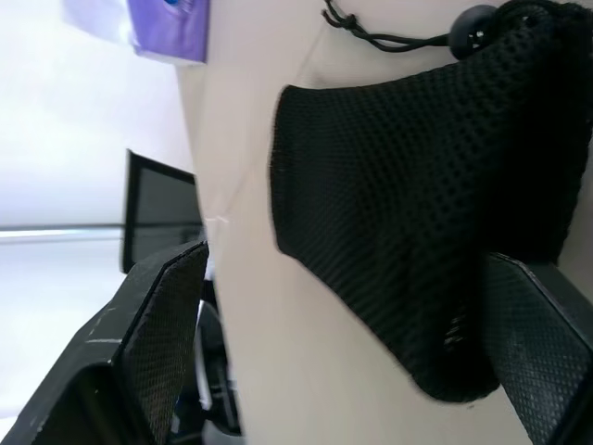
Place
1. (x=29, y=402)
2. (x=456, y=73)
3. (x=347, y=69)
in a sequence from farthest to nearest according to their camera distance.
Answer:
(x=347, y=69), (x=456, y=73), (x=29, y=402)

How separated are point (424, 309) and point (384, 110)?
0.216ft

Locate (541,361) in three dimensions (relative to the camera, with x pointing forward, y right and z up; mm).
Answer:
(67, 44, -25)

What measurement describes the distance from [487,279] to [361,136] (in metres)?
0.066

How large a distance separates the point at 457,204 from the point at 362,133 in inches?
1.99

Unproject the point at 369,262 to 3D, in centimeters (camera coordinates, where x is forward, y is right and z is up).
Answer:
(11.9, 2.2, -1.2)

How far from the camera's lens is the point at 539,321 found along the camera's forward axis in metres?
0.067

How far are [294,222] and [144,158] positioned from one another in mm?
632

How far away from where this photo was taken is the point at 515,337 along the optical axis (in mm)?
74

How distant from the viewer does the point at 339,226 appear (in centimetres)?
14.2

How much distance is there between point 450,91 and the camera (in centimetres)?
9.6

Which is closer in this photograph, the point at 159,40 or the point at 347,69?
the point at 347,69

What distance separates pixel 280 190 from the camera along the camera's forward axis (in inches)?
7.78

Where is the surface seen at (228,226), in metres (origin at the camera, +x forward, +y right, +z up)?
(0.320, -0.062, -0.002)

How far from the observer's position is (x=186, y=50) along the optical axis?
0.370 meters

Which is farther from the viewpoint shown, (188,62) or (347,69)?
(188,62)

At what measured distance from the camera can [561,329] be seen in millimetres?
62

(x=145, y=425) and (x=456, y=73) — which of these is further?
(x=456, y=73)

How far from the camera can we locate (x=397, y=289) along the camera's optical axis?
0.101m

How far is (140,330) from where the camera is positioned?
6.2 centimetres

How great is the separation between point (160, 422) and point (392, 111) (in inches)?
4.07

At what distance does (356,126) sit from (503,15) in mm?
53

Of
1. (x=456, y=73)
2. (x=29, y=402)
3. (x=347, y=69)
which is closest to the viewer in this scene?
(x=29, y=402)
